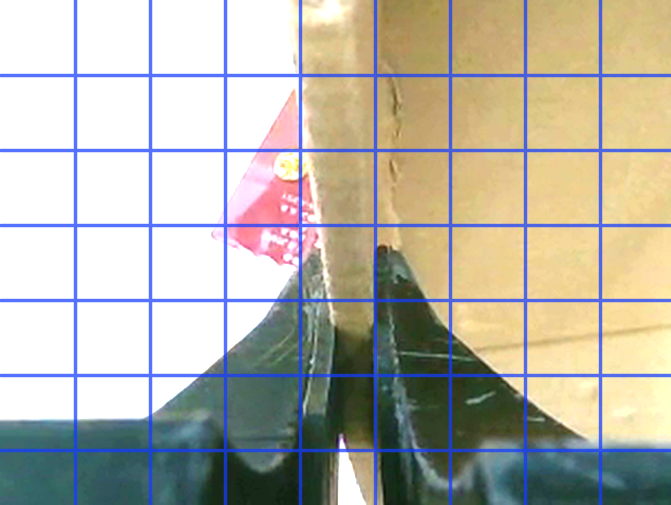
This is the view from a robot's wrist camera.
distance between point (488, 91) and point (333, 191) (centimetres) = 8.2
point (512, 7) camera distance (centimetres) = 15.9
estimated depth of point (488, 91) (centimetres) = 17.2
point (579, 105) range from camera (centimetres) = 17.5
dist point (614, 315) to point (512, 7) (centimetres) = 10.2
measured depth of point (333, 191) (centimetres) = 10.0
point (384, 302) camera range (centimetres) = 11.6
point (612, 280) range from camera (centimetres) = 21.8
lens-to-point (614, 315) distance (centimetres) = 22.8
